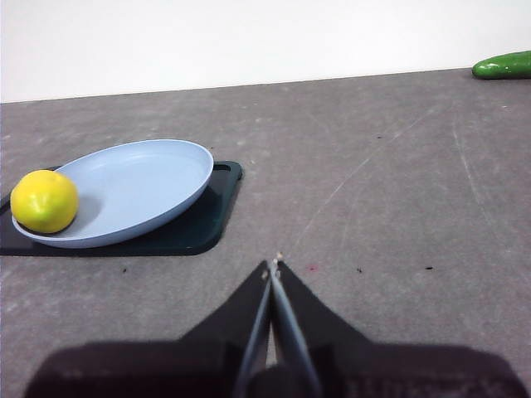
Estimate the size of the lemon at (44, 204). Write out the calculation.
Real size ~ 6.0 cm
Endpoints: (44, 170), (44, 232)
Size in the image = 232 - 170 = 62 px
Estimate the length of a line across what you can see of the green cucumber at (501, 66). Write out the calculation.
Real size ~ 4.1 cm
Endpoints: (501, 55), (501, 78)
Size in the image = 78 - 55 = 23 px
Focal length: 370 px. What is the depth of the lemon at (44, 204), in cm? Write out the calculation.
Depth = focal length * real size / size in the image = 370 * 6.0 / 62 = 35.8 cm
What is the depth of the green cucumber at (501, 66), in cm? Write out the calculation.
Depth = focal length * real size / size in the image = 370 * 4.1 / 23 = 66.0 cm
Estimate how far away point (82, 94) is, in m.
0.785
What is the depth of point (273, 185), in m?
0.419
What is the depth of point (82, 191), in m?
0.419
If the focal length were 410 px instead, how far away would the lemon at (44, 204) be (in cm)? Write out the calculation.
Depth = focal length * real size / size in the image = 410 * 6.0 / 62 = 39.7 cm
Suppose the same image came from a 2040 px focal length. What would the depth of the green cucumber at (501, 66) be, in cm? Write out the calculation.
Depth = focal length * real size / size in the image = 2040 * 4.1 / 23 = 363.7 cm
